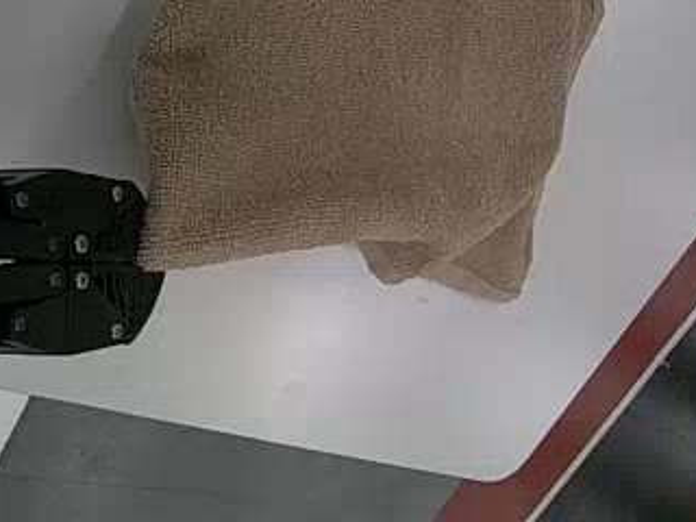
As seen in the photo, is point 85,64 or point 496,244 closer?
point 85,64

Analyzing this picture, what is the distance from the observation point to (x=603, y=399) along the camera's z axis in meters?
2.468

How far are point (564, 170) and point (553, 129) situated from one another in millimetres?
73

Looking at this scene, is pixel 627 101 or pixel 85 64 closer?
pixel 85 64

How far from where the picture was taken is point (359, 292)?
0.977 ft

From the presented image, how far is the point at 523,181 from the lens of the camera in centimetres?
27.1

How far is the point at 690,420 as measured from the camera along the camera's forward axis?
3228 millimetres

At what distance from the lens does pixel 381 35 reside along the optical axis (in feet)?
0.702

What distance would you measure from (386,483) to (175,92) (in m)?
1.933

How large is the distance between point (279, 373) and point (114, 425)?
1057 millimetres

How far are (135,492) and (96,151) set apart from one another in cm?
135.8

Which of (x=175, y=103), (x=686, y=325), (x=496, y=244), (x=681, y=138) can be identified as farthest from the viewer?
(x=686, y=325)

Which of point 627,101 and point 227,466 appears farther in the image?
point 227,466

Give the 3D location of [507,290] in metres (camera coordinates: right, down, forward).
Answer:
(0.115, 0.021, 0.349)

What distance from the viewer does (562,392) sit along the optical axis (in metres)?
0.478

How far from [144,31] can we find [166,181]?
0.230 feet

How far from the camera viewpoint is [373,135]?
0.218 meters

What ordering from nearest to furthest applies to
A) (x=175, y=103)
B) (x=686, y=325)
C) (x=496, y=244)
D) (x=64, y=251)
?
1. (x=64, y=251)
2. (x=175, y=103)
3. (x=496, y=244)
4. (x=686, y=325)

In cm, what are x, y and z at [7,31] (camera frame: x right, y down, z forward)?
(-12.5, -8.4, 16.5)

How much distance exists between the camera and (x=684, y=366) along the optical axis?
2780 mm

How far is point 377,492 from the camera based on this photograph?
72.33 inches

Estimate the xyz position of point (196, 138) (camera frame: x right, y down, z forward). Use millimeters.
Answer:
(-54, -44, 166)

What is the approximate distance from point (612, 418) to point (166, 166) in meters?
3.014
